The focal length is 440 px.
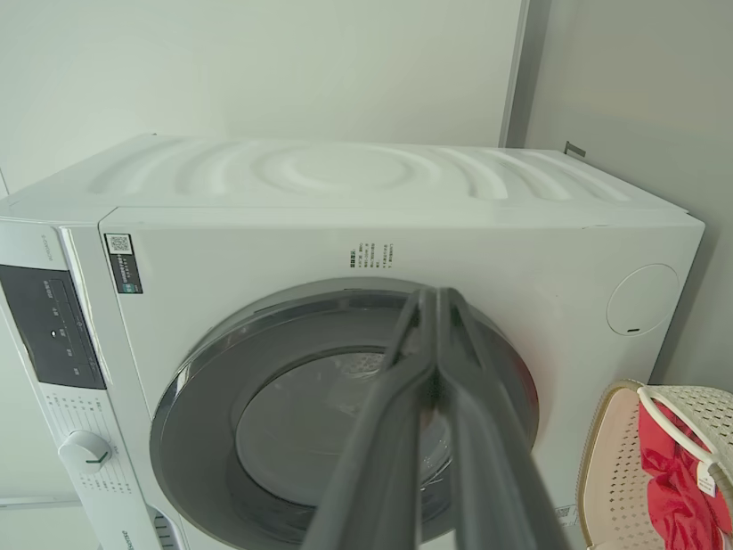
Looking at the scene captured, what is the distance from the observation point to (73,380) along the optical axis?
18.03 inches

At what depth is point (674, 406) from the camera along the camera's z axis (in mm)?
381

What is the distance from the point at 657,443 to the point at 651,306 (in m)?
0.149

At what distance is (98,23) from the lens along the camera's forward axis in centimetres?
79.3

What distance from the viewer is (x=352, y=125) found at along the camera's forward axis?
90.9 cm

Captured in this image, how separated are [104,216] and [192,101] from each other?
0.564 m

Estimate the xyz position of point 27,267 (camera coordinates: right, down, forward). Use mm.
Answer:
(-287, -6, 398)

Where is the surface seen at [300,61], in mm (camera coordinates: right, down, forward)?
(-127, -413, 849)

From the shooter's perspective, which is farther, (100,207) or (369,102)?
(369,102)

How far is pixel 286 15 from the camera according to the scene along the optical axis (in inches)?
31.86

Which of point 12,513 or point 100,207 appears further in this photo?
point 12,513

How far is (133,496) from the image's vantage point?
53.6 cm

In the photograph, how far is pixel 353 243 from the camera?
397mm

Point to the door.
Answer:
(278, 423)

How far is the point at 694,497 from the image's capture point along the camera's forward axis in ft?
1.297

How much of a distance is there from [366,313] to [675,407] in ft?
0.996

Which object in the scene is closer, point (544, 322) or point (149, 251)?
point (149, 251)

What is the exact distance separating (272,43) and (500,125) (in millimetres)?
490
